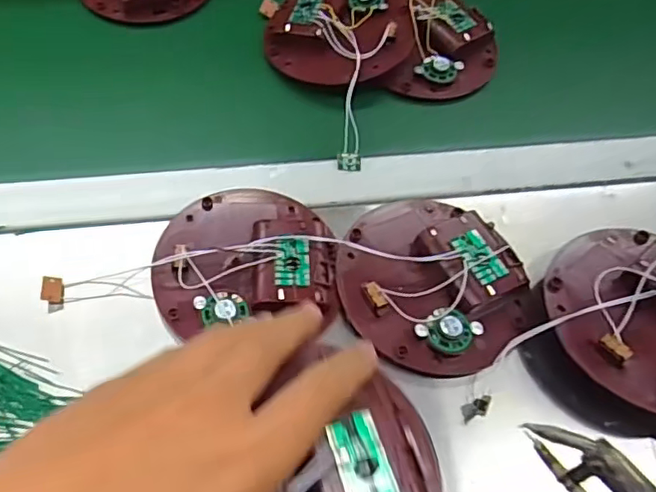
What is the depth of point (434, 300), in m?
0.36
